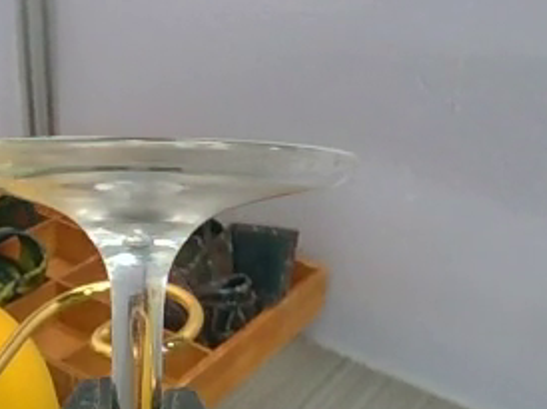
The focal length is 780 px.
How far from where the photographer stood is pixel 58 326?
670 millimetres

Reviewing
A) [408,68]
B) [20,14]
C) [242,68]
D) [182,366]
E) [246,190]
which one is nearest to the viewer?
[246,190]

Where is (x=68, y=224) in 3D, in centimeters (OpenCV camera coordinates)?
(-20.0, 1.8, 75.3)

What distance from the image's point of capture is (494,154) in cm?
63.0

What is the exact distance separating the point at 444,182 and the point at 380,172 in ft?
0.176

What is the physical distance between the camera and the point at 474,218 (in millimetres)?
654

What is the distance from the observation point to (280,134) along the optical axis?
722mm

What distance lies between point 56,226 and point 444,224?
0.361 meters

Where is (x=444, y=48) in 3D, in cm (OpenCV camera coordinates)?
(12.2, -11.2, 62.6)

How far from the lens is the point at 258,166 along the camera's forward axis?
0.367ft

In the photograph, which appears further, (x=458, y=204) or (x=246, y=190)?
(x=458, y=204)

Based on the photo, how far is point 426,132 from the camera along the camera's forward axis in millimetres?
653

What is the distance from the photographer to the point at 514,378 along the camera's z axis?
67.9cm

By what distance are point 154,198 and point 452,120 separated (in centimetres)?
55.1

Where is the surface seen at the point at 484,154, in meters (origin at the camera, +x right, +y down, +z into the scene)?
(0.156, -0.035, 0.635)

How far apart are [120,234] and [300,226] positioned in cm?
62.3

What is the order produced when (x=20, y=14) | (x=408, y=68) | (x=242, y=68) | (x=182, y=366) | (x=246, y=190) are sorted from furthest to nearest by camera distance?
1. (x=20, y=14)
2. (x=242, y=68)
3. (x=408, y=68)
4. (x=182, y=366)
5. (x=246, y=190)

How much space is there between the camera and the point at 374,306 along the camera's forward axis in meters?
0.727

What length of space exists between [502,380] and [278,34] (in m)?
0.346

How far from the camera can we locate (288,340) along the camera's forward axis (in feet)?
2.275

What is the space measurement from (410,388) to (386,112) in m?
0.224

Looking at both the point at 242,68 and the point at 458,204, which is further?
the point at 242,68

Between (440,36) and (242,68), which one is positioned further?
(242,68)
